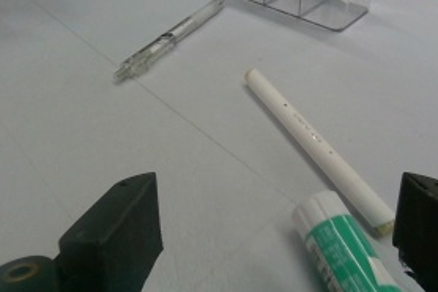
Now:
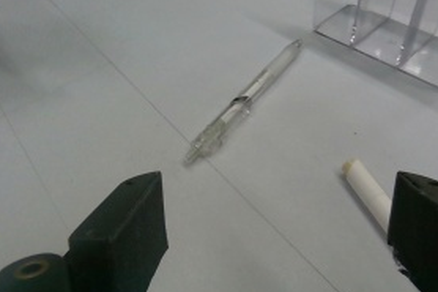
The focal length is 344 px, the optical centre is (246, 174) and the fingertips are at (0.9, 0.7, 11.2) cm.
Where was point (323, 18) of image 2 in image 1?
out of view
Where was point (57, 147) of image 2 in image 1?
[1, 75]
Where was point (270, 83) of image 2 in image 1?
[193, 29]
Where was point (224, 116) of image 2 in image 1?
[151, 46]
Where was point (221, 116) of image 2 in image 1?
[148, 46]
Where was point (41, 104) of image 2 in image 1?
out of view
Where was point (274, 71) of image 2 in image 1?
[198, 19]
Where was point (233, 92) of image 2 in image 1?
[160, 32]
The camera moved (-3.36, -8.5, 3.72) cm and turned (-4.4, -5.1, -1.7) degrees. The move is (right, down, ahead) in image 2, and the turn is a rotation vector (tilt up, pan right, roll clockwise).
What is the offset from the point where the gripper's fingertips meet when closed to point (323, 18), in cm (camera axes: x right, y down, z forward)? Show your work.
Same point in image 1: out of view, so can't triangulate
Depth by eye ~ 28.1 cm
Right of the camera = (x - centre x) * depth / focal length = (323 - 246) * 28.1 / 344 = 6.3 cm
Down from the camera = (y - centre y) * depth / focal length = (18 - 174) * 28.1 / 344 = -12.7 cm
Offset = (right, down, depth) - fingertips = (6.3, -12.7, 28.1) - (0.9, 0.7, 11.2) = (5.4, -13.4, 16.9) cm
Between the fingers? no
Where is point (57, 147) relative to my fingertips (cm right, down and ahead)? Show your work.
Same point in image 1: (1, 75)
Lens distortion: small
Corrected for the turn = (1, 75) rotated by (4.4, 5.1, 1.7) degrees = (42, 46)
Shift in y = 46 - 147 = -101 px
Pixels from centre = 46 - 174 = -128 px
Depth = (focal length * move down - pixels from centre * move ahead) / shift = (344 * (-8.5) - (-128) * 3.72) / (-101) = (-2924 - (-476.16)) / (-101) = -2447.84 / (-101) = 24.2 cm
Right of the camera = (x - centre x) * depth / focal length = (57 - 246) * 24.2 / 344 = -13.3 cm
Down from the camera = (y - centre y) * depth / focal length = (147 - 174) * 24.2 / 344 = -1.9 cm
Offset = (right, down, depth) - fingertips = (-13.3, -1.9, 24.2) - (0.9, 0.7, 11.2) = (-14.2, -2.6, 13.0) cm
Between the fingers? no
